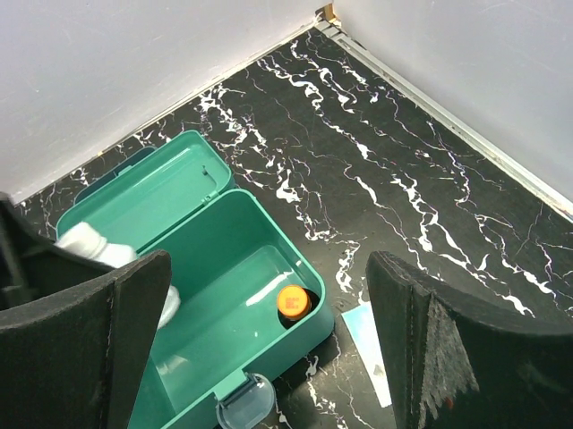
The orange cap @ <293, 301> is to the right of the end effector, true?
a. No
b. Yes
b
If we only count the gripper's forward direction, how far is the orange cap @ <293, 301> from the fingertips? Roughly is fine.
6 cm
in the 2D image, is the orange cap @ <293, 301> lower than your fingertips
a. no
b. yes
b
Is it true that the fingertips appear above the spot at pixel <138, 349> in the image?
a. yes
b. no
a
